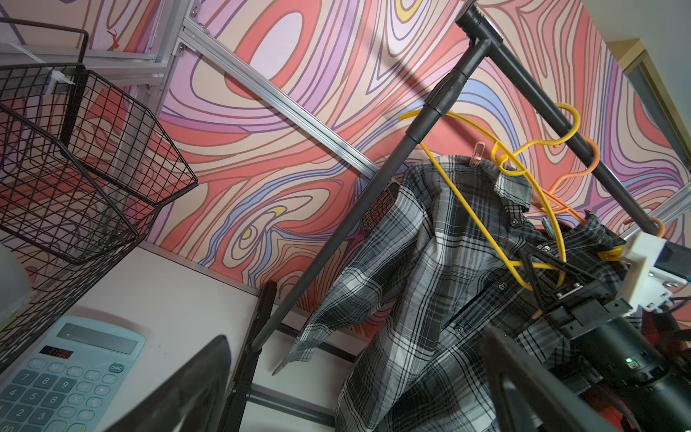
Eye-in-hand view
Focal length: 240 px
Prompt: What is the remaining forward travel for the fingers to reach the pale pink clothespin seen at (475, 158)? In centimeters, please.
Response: 34.1 centimeters.

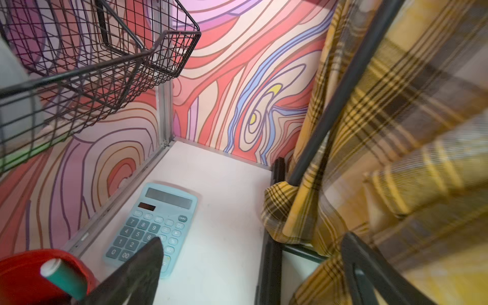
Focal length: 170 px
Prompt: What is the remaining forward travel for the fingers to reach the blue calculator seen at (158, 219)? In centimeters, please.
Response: 18.4 centimeters.

